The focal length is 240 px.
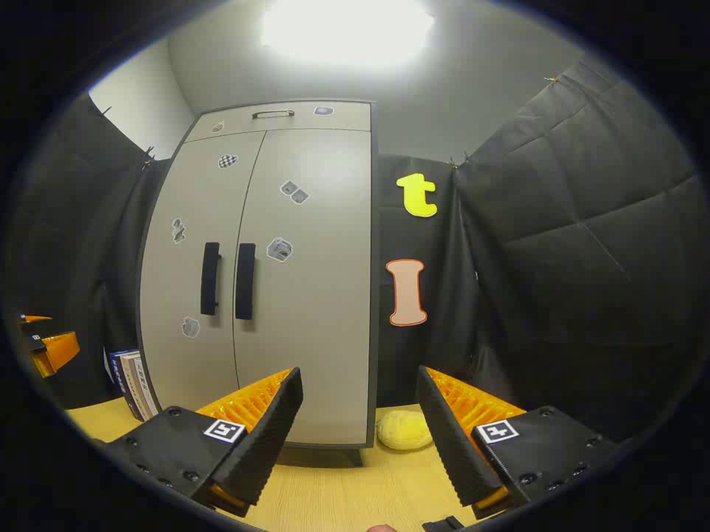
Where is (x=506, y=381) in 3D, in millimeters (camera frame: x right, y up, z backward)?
(531, -460, -617)

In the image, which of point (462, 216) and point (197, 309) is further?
point (462, 216)

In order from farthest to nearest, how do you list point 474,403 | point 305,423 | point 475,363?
point 475,363 → point 305,423 → point 474,403

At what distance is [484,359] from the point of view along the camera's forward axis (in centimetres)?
73.8

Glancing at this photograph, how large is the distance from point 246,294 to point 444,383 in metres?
0.337

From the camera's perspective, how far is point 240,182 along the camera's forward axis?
423 millimetres

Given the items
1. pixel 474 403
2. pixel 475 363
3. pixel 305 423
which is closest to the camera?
pixel 474 403

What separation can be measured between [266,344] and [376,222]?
313mm

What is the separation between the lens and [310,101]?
0.467 meters

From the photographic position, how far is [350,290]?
1.301 feet

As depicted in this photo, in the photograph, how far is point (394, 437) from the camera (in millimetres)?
467

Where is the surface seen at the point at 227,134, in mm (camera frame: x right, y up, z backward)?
(-325, 379, -450)

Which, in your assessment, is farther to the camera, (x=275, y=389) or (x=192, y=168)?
(x=192, y=168)

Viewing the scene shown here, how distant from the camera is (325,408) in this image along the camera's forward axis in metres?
0.367

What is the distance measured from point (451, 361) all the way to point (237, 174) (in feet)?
3.221

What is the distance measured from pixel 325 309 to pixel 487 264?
2.066 ft

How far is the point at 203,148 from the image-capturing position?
0.446 m

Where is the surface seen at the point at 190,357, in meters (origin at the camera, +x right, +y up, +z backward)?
(-0.350, -0.215, -0.377)

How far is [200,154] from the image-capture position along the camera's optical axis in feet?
1.454

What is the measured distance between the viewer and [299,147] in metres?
0.438

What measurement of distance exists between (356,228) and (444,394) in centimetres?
34.6

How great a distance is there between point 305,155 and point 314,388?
51.2 cm
